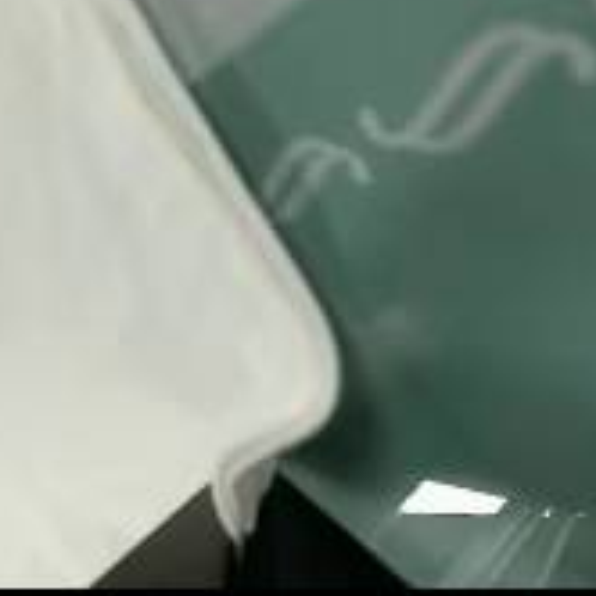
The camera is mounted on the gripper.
The depth of point (450, 116) is 11.9 centimetres.
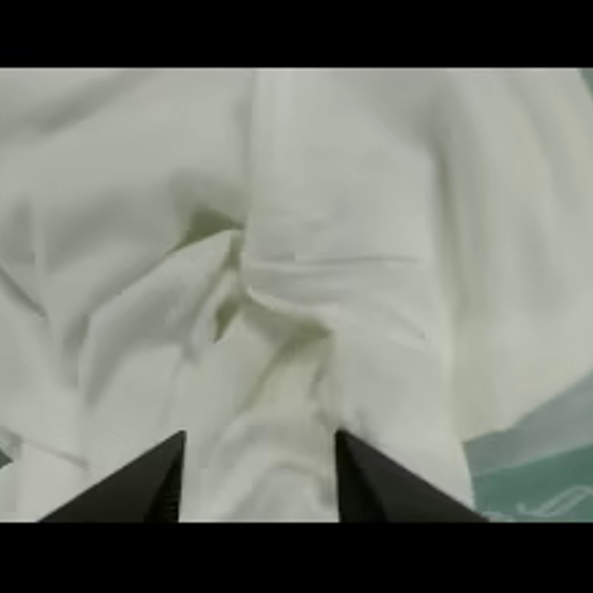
The depth of point (193, 177) is 23.6 centimetres.
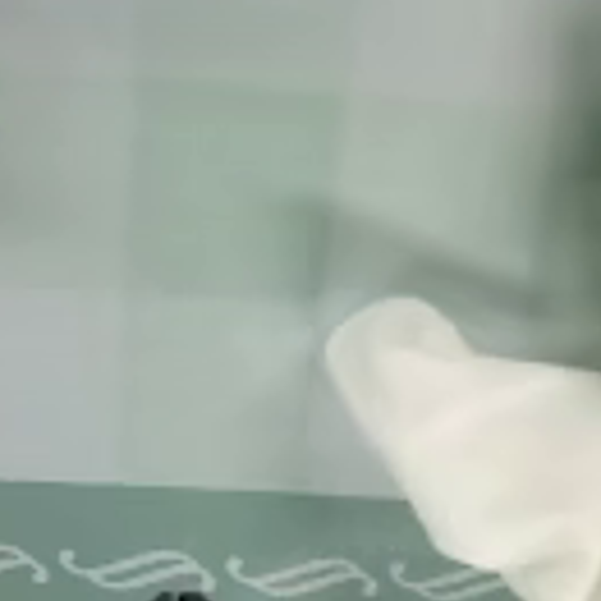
The depth of point (484, 107) is 23.0 centimetres.
